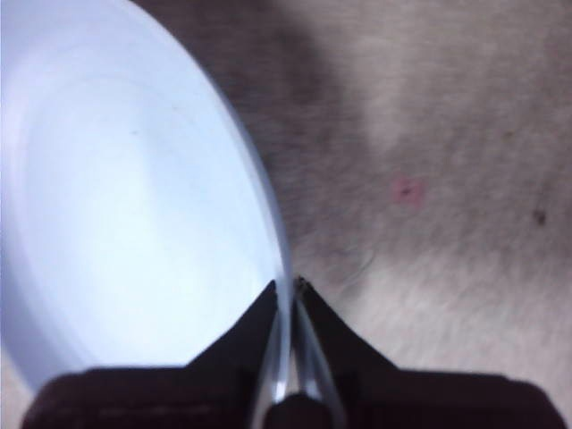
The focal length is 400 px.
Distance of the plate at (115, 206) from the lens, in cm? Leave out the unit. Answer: 17.8
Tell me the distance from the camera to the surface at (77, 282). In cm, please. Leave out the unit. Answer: 19.9
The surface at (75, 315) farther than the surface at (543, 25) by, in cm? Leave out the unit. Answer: 9.8
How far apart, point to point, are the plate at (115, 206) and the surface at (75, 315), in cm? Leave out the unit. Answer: 6.9
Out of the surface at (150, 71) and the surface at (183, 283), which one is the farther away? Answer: surface at (183, 283)
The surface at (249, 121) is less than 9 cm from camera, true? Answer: no
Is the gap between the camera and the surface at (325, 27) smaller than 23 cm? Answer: yes
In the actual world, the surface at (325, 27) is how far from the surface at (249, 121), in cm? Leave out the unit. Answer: 4.2
